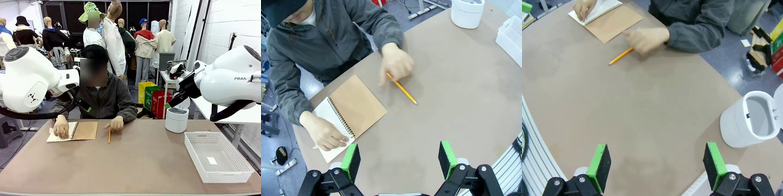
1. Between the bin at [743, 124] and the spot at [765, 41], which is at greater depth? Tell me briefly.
The spot at [765, 41], it's more distant.
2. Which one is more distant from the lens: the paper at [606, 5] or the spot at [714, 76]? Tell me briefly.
The paper at [606, 5] lies farther out.
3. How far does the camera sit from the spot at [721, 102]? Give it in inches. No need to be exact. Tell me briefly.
Estimated at 21 in.
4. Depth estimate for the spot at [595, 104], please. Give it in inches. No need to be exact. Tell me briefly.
I'd estimate 19 in.
